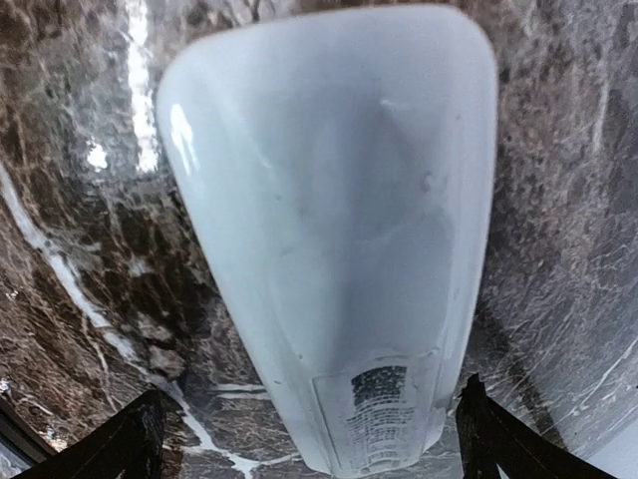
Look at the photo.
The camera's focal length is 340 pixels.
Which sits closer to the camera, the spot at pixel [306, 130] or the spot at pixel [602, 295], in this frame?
the spot at pixel [306, 130]
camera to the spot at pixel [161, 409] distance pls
3.7 inches
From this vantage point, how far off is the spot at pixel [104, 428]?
2.6 inches
